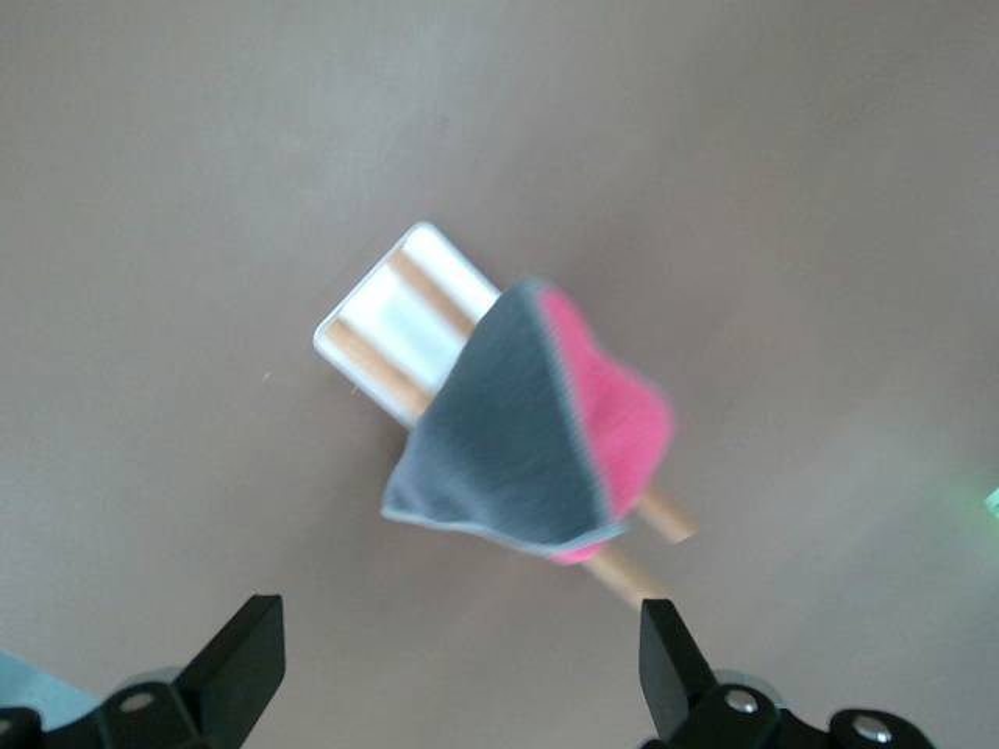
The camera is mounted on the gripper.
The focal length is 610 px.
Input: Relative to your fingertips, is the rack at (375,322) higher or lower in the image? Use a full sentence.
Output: In the image, the rack at (375,322) appears higher than the fingertips.
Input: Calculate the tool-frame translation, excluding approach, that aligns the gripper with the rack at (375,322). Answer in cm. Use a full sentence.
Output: To center the rack at (375,322) on the tool axis, the gripper moves 7.4 cm to the left and 8.0 cm up.
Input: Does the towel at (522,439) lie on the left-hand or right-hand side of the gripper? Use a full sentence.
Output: To grasp the towel at (522,439), the jaws have to slide right.
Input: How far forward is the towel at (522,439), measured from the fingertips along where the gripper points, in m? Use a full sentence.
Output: To be level with the towel at (522,439), the gripper must still advance 0.138 m.
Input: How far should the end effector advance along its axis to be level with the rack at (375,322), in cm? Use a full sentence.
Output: In the gripper's forward direction, the gap from the tips to the rack at (375,322) measures 23.5 cm.
